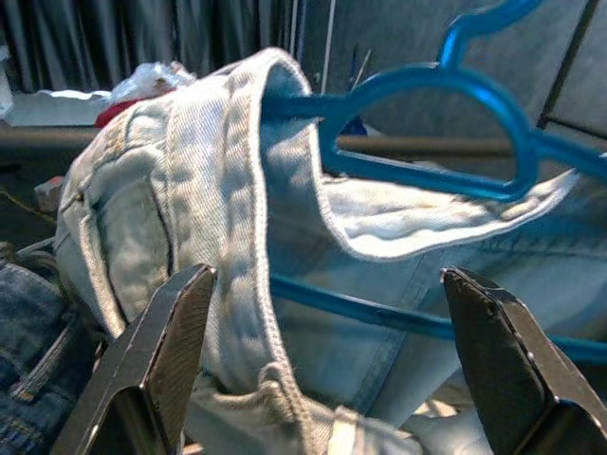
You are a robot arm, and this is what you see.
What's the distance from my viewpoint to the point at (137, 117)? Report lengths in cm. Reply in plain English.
12.5 cm, roughly.
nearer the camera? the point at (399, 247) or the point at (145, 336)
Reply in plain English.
Pretty sure it's the point at (145, 336).
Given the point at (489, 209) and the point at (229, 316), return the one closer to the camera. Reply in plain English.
The point at (229, 316) is in front.
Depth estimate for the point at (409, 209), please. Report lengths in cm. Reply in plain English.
About 15.2 cm from the camera.
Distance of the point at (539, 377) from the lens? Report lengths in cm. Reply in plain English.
Around 7.0 cm.
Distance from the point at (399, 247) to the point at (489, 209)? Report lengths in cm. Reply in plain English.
~4.3 cm
